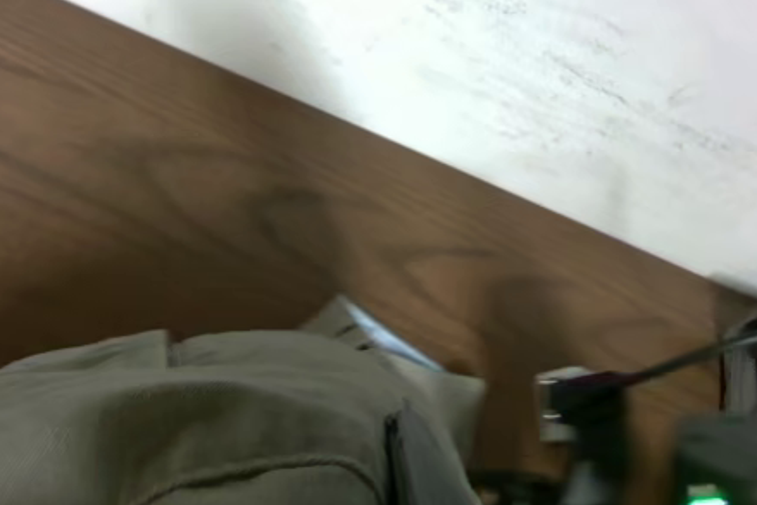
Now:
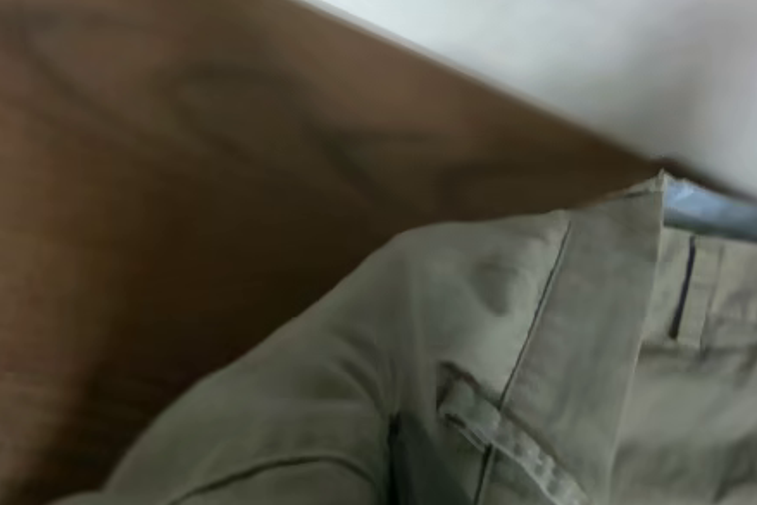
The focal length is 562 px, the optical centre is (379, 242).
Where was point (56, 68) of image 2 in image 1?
[167, 192]
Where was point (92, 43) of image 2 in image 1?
[196, 172]
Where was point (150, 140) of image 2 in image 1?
[237, 252]
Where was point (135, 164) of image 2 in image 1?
[223, 273]
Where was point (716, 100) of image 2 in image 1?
[752, 222]
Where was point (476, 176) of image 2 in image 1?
[523, 288]
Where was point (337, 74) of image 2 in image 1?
[397, 196]
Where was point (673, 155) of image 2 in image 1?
[716, 271]
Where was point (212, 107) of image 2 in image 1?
[290, 225]
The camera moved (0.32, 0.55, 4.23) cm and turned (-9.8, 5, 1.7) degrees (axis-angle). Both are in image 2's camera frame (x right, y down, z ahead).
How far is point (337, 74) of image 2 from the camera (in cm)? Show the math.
In image 1: (397, 196)
Lens distortion: small
Corrected for the turn = (397, 196) rotated by (9.8, -5, -1.7) degrees = (345, 97)
Shift in y = 97 - 74 = 23 px
Pixels from centre = 97 - 242 = -145 px
Depth = (focal length * move down - pixels from centre * move ahead) / shift = (562 * 0.55 - (-145) * 4.23) / 23 = (309.1 - (-613.35)) / 23 = 922.45 / 23 = 40.1 cm
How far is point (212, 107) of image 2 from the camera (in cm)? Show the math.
In image 1: (290, 225)
Lens distortion: small
Corrected for the turn = (290, 225) rotated by (9.8, -5, -1.7) degrees = (235, 130)
Shift in x = 235 - 212 = 23 px
Pixels from centre = 235 - 379 = -144 px
Depth = (focal length * move right - pixels from centre * move ahead) / shift = (562 * 0.32 - (-144) * 4.23) / 23 = (179.84 - (-609.12)) / 23 = 788.96 / 23 = 34.3 cm
